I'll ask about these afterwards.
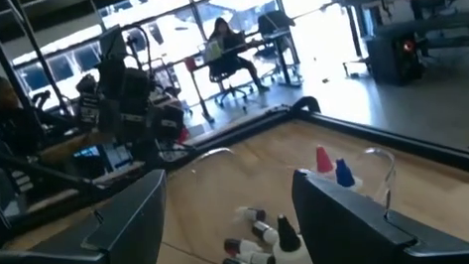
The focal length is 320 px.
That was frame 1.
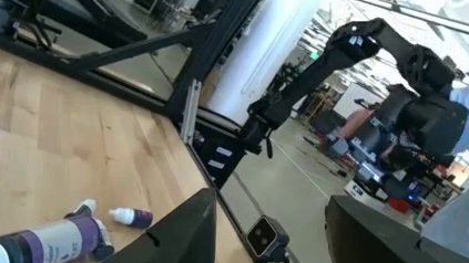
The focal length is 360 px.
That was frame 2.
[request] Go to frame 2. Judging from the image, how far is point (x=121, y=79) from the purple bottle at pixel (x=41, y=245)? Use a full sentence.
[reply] The estimated distance from the purple bottle at pixel (x=41, y=245) to point (x=121, y=79) is 0.56 metres.
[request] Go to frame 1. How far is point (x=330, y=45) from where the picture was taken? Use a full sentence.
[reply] From the lens, point (x=330, y=45) is about 4.11 metres away.
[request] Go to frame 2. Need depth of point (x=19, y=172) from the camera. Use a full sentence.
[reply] Point (x=19, y=172) lies at roughly 0.39 metres from the camera.
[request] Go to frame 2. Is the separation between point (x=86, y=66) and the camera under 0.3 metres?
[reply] no
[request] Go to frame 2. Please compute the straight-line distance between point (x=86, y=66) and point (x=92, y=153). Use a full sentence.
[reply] The distance separating point (x=86, y=66) and point (x=92, y=153) is roughly 0.27 metres.
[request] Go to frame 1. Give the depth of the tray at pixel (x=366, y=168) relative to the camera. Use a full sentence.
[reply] The estimated depth of the tray at pixel (x=366, y=168) from the camera is 0.49 metres.
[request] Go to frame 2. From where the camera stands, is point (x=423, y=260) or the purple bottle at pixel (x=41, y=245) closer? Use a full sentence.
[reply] Point (x=423, y=260) and the purple bottle at pixel (x=41, y=245) differ in depth, and the closer of them is point (x=423, y=260).
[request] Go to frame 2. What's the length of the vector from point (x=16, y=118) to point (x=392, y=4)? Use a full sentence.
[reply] A string stretched from point (x=16, y=118) to point (x=392, y=4) would measure 4.24 metres.
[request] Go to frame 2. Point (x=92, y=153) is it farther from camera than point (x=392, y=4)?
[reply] no
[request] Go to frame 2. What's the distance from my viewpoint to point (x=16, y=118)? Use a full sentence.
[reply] The distance from the camera to point (x=16, y=118) is 0.47 metres.
